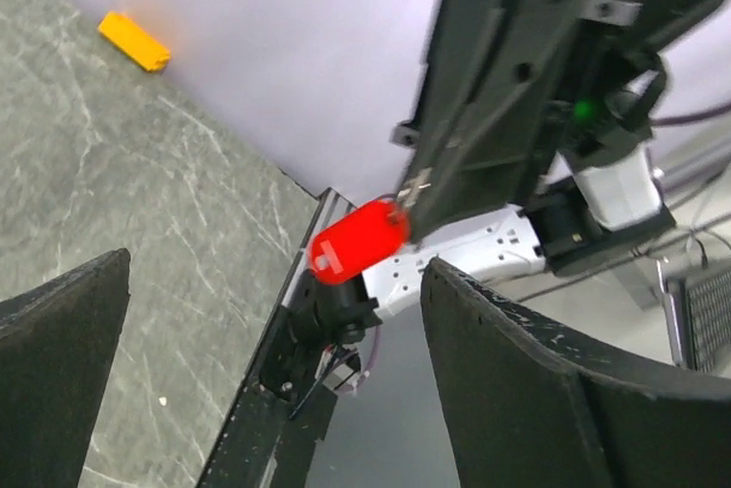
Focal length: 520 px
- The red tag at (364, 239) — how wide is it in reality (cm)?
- About 2.1 centimeters
